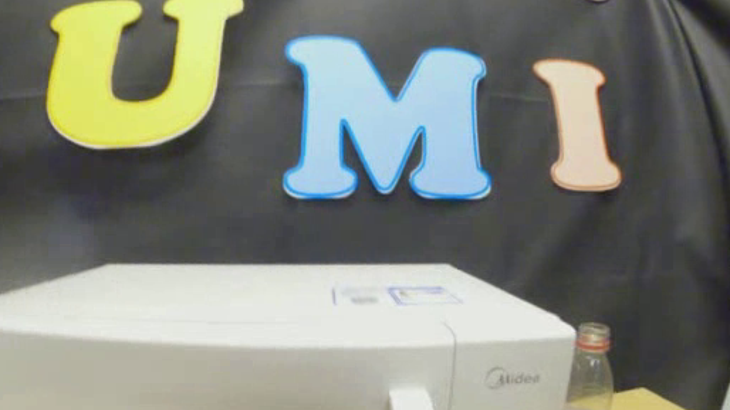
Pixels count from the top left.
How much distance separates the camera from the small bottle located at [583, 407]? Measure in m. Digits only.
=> 0.329
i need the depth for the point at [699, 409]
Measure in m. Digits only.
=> 0.764
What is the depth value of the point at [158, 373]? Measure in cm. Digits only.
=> 21.9
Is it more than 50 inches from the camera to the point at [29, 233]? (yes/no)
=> No
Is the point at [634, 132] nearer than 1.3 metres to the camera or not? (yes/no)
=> Yes
